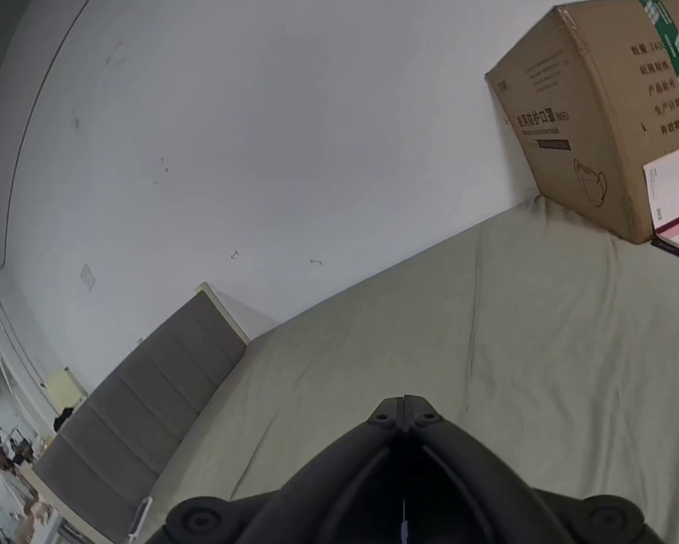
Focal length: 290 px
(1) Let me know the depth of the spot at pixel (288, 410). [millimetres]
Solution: Looks like 666mm.
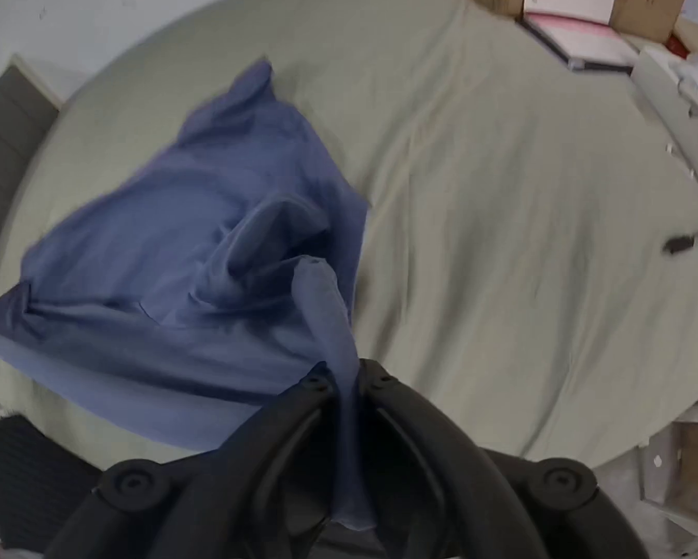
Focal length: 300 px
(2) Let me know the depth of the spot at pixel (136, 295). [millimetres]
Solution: Looks like 253mm.
